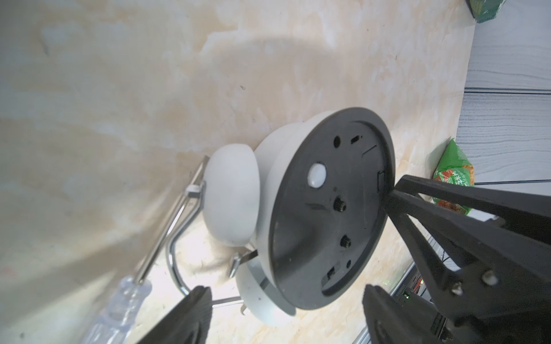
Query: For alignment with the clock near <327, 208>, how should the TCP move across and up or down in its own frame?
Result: right: 2.5 cm, up: 2.8 cm
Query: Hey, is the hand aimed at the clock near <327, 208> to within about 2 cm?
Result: no
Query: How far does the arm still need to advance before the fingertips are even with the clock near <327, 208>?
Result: approx. 2.4 cm
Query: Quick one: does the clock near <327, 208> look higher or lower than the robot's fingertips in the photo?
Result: higher
